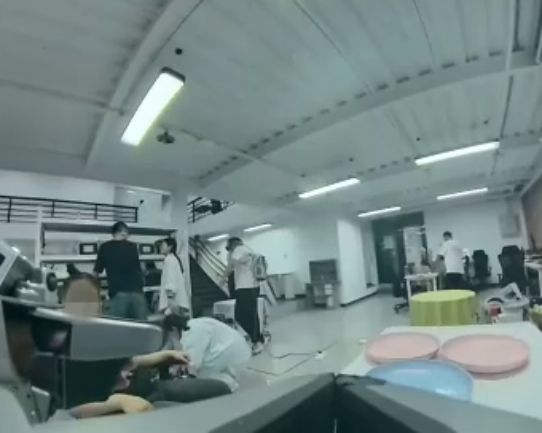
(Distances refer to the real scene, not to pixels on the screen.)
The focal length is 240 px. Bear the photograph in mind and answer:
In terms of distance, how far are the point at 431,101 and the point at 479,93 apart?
60.3 centimetres

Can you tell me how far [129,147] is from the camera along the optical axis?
11.533 feet

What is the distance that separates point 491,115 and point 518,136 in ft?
3.549

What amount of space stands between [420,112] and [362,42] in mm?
1422

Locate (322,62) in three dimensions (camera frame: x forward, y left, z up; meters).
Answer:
(2.143, -0.427, 1.500)

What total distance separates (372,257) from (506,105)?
170.18 inches

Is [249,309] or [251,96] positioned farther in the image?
[249,309]

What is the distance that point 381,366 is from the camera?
1.615ft

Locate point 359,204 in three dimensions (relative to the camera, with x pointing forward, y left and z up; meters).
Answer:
(5.592, -2.124, 0.333)

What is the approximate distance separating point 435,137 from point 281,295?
478.0 centimetres

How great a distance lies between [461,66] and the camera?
5.759 ft

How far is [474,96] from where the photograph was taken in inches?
84.62

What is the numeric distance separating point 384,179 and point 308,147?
201.9 centimetres

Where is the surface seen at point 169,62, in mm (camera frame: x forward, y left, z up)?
(2113, 984, 1426)

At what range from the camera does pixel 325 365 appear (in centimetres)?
233.3

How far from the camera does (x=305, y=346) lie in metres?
3.128

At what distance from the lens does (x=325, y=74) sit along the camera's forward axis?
2.279m

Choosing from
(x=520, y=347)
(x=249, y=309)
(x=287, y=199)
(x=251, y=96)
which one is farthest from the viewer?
(x=287, y=199)

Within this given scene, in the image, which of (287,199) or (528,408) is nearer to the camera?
(528,408)

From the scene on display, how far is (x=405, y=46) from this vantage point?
1783 millimetres

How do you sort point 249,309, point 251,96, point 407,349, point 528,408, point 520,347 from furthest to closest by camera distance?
point 249,309 → point 251,96 → point 407,349 → point 520,347 → point 528,408

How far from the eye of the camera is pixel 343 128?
3.239 metres
